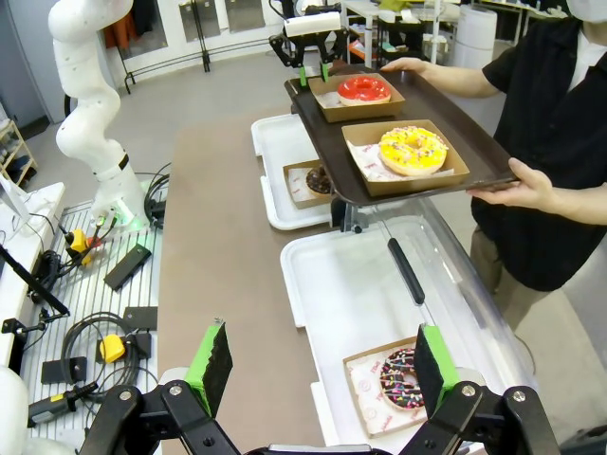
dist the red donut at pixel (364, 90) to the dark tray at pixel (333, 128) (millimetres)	93
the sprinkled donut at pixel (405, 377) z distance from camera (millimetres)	453
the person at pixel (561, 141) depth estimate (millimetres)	462
